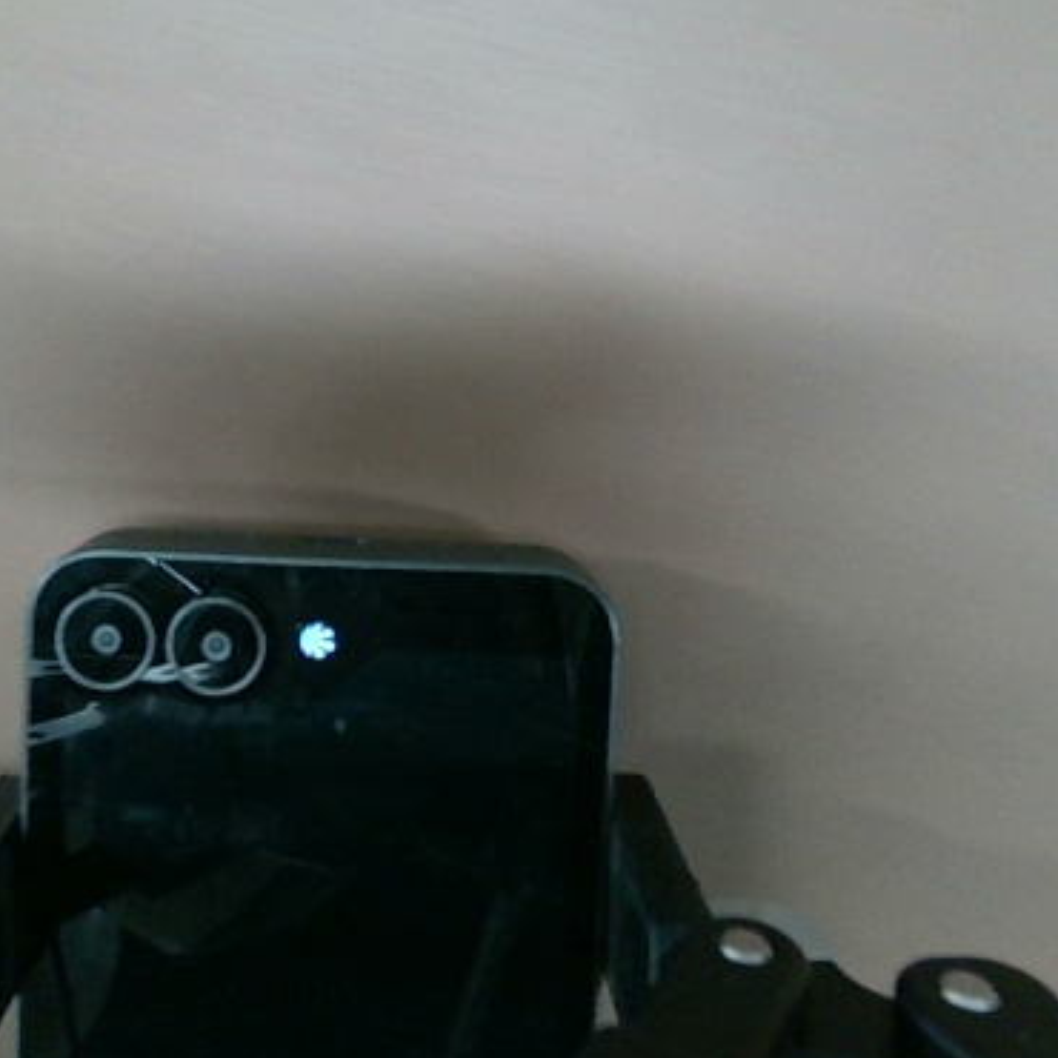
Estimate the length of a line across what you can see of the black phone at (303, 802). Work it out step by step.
Actual size ≈ 6.9 cm
Edge pixels: (24, 802), (607, 802)
Size in pixels = 607 − 24 = 583 px
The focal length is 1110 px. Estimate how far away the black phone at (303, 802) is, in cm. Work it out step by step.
Distance from the camera = focal length × actual size / size in pixels = 1110 × 6.9 / 583 = 13.1 cm
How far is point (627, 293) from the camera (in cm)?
14.8
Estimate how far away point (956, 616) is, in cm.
15.2
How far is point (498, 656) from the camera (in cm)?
13.1
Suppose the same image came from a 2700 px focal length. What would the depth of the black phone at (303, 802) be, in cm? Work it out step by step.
Distance from the camera = focal length × actual size / size in pixels = 2700 × 6.9 / 583 = 32.0 cm
